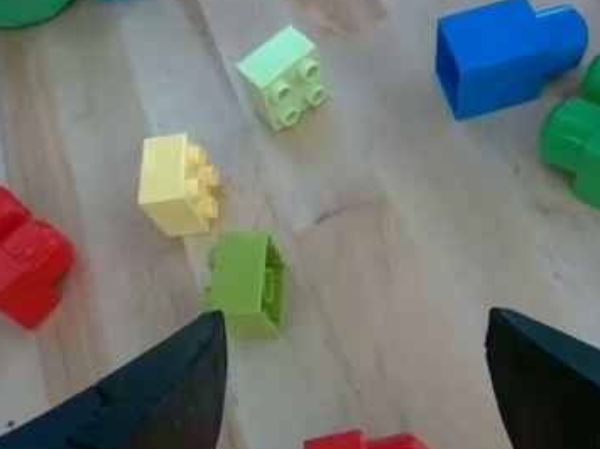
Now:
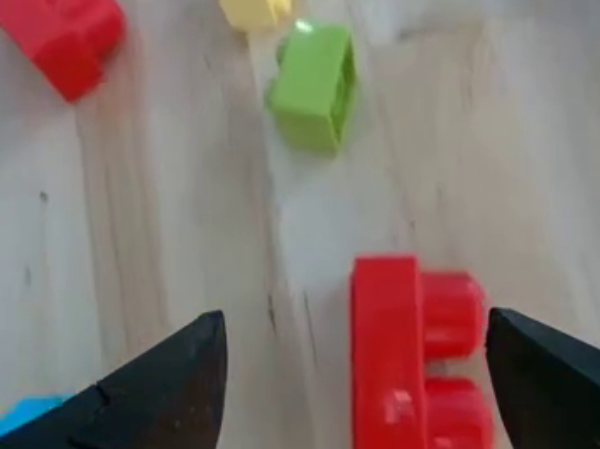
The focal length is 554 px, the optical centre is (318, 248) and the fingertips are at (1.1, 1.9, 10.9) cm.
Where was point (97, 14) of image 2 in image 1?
[45, 250]
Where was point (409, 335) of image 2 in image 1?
out of view
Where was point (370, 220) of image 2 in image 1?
[318, 395]
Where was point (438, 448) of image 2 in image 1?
out of view
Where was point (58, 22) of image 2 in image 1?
[11, 264]
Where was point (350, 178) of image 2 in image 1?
[294, 356]
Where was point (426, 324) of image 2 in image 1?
out of view
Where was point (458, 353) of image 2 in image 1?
out of view
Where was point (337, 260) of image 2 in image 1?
[295, 440]
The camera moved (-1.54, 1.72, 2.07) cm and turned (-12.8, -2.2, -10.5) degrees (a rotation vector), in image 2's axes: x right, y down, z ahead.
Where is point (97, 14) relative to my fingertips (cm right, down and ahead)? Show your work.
In image 1: (45, 250)
Lens distortion: small
With the camera's turn undone = (45, 250) rotated by (12.8, 2.2, 10.5) degrees = (78, 77)
Shift in y = 77 - 14 = 63 px
Pixels from centre = 77 - 248 = -171 px
Depth = (focal length * move down - pixels from centre * move ahead) / shift = (554 * 1.72 - (-171) * 2.07) / 63 = (952.88 - (-353.97)) / 63 = 1306.85 / 63 = 20.7 cm
Right of the camera: about -8.4 cm
Down from the camera: about -8.9 cm
Offset = (right, down, depth) - fingertips = (-8.4, -8.9, 20.7) - (1.1, 1.9, 10.9) = (-9.5, -10.8, 9.8) cm
Would closing now pinch that exact spot? no
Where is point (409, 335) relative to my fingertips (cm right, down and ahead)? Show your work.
In image 1: out of view, so can't triangulate
Estimated depth: about 15.1 cm
Right of the camera = (x - centre x) * depth / focal length = (409 - 318) * 15.1 / 554 = 2.5 cm
Down from the camera = (y - centre y) * depth / focal length = (335 - 248) * 15.1 / 554 = 2.4 cm
Offset = (right, down, depth) - fingertips = (2.5, 2.4, 15.1) - (1.1, 1.9, 10.9) = (1.4, 0.5, 4.2) cm
Would closing now pinch that exact spot? no
